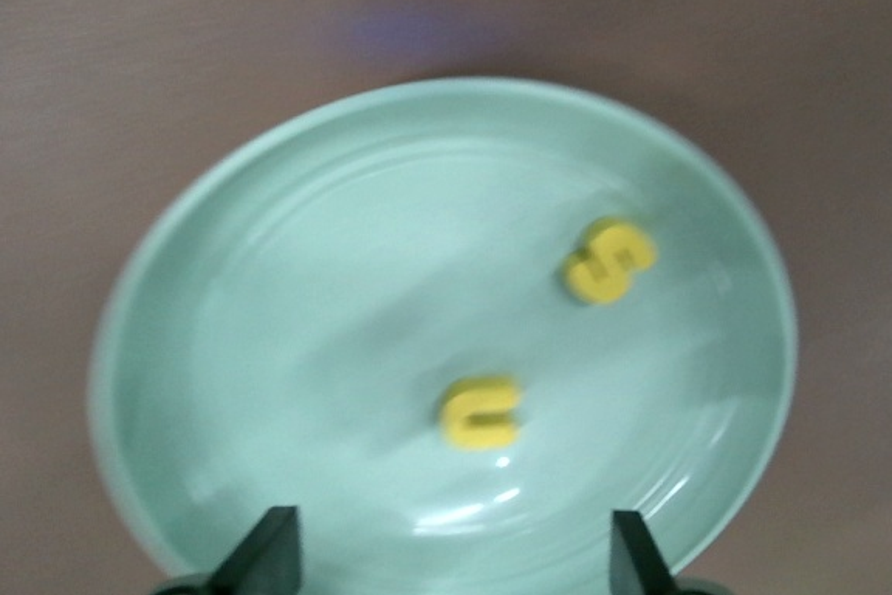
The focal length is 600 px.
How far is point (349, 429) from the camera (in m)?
0.191
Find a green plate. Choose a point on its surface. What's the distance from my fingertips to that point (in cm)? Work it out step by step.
Where the fingertips would meet: at (459, 529), depth ~ 16.4 cm
Green plate: at (366, 261), depth ~ 16.7 cm
Forward = object depth - fingertip depth = 16.7 - 16.4 = 0.3 cm
Right of the fingertips ~ -2.6 cm
Down from the fingertips ~ -7.4 cm
Distance = sqrt(forward**2 + right**2 + down**2) = sqrt(0.3**2 + (-2.6)**2 + (-7.4)**2) = 7.8 cm
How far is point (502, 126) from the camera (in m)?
0.146
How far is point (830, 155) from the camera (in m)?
0.179
